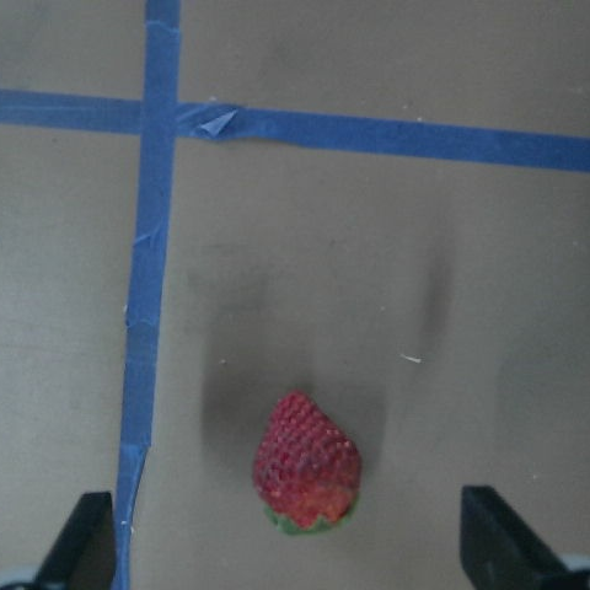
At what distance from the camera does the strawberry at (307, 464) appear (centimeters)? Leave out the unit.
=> 15.7
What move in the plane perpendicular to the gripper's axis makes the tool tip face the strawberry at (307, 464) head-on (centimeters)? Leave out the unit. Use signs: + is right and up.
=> [+0.6, +1.2]
